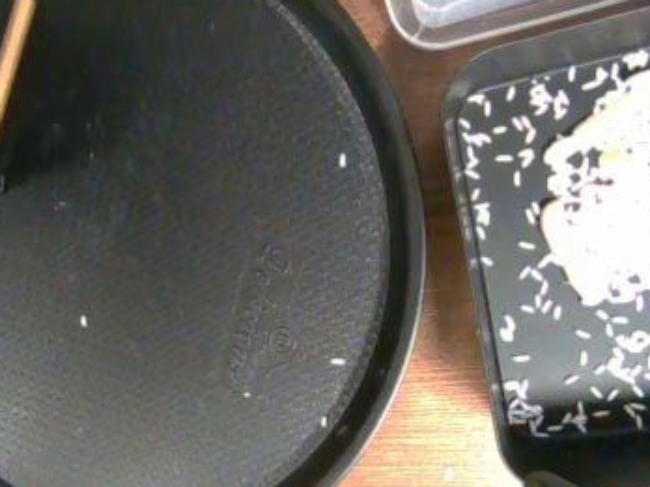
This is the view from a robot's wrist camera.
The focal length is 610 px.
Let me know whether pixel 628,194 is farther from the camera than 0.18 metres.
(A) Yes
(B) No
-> A
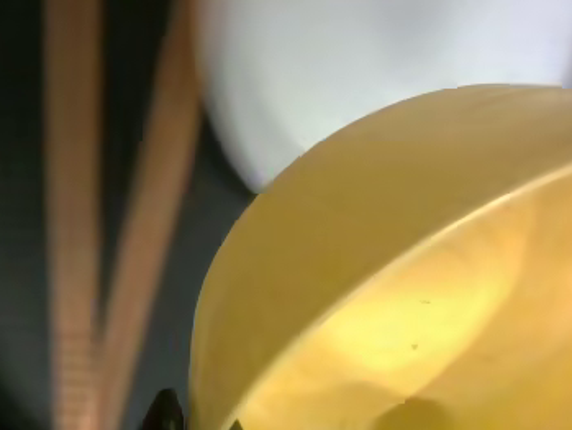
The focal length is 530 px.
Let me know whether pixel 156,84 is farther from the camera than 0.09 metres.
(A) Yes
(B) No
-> A
